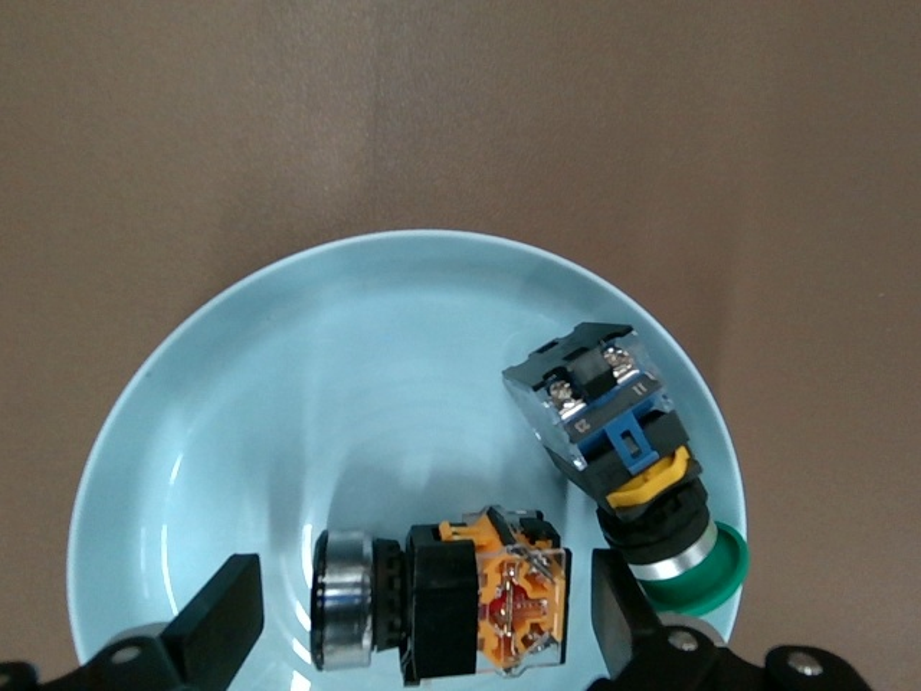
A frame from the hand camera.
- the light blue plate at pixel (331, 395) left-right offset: left 2.8 cm
